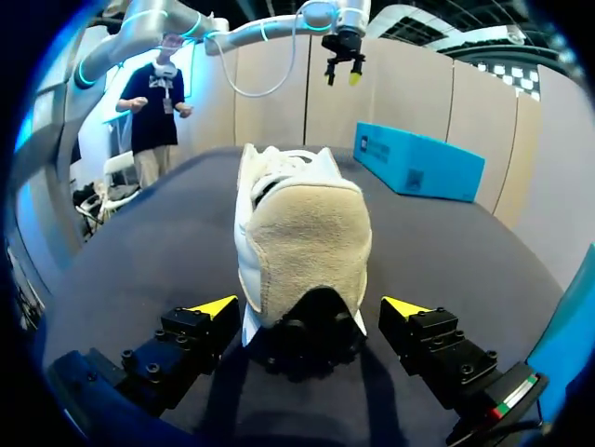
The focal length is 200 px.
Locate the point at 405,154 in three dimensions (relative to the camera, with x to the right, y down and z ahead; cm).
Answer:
(20.4, -16.0, 36.2)

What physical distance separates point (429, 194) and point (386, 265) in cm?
31.5

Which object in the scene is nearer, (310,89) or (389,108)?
(310,89)

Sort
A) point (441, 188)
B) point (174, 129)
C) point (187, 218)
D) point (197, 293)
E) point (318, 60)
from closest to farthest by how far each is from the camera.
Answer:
1. point (197, 293)
2. point (187, 218)
3. point (441, 188)
4. point (174, 129)
5. point (318, 60)

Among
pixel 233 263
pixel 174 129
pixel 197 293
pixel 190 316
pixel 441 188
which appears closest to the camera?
pixel 190 316

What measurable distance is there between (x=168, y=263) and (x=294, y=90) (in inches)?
66.96

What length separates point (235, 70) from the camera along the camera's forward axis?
1.347 m

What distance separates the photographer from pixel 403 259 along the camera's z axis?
0.222 m

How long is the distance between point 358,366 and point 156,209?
400mm

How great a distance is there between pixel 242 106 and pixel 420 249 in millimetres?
1982

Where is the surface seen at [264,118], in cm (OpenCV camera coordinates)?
(-42.6, -102.3, 158.0)

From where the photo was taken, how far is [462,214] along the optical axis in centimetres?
35.7

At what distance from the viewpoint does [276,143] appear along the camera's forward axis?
1.684 m

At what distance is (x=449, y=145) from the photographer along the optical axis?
1.126 feet

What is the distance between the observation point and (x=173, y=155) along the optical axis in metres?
1.084

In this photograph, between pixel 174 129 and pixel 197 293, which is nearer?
pixel 197 293

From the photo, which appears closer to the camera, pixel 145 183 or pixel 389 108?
pixel 145 183

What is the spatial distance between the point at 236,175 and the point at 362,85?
1615mm

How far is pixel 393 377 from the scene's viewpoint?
0.104 meters

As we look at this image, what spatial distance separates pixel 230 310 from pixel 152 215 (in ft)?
0.982

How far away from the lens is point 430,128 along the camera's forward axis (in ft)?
4.836

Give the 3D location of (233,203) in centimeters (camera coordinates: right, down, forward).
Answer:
(-13.2, -4.4, 31.9)

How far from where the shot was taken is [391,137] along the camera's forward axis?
405 mm
